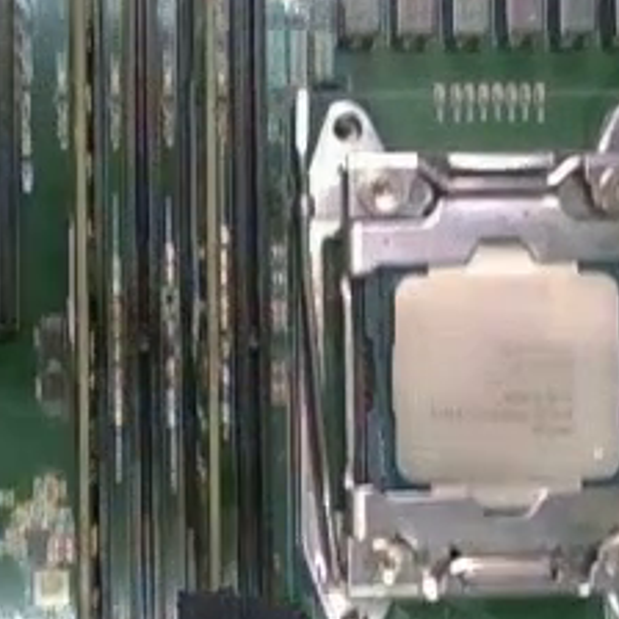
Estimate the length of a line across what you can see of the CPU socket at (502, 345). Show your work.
Physical size ≈ 8.3 cm
Endpoints: (502, 156), (502, 595)
Size in the image = 595 − 156 = 439 px
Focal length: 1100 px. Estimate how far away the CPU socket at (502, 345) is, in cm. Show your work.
Distance = focal length × physical size ÷ size in the image = 1100 × 8.3 ÷ 439 = 20.8 cm
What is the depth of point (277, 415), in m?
0.208
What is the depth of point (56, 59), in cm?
20.8
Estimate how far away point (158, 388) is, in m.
0.207
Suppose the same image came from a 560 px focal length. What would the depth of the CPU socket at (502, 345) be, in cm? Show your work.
Distance = focal length × physical size ÷ size in the image = 560 × 8.3 ÷ 439 = 10.6 cm
